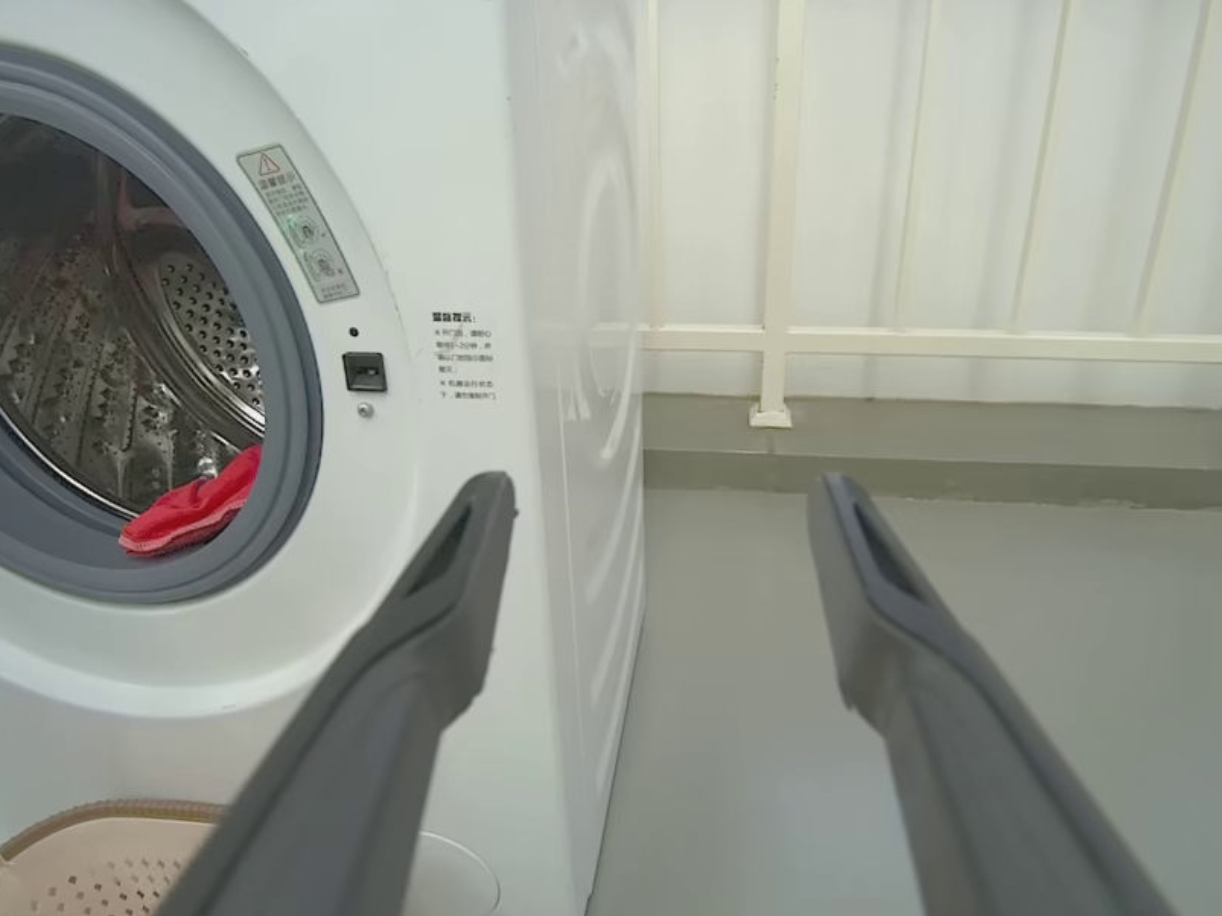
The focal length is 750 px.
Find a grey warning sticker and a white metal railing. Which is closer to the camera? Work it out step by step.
Grey warning sticker: at (268, 166), depth ≈ 36.3 cm
White metal railing: at (1101, 349), depth ≈ 113.5 cm
Compare the depths: 36.3 < 113.5
Closer: grey warning sticker
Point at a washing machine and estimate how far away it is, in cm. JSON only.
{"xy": [146, 117], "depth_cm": 36.1}
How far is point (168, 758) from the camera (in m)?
0.491
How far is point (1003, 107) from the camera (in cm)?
107.8
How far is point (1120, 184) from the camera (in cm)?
109.8
